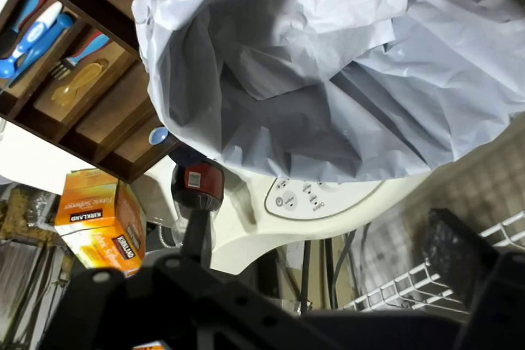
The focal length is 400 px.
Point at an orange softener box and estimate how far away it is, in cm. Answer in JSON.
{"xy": [97, 210], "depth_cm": 68.7}
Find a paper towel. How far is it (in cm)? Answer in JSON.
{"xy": [324, 35], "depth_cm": 42.1}
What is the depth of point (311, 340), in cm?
7.6
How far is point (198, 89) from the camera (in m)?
0.341
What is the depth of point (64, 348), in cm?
8.3
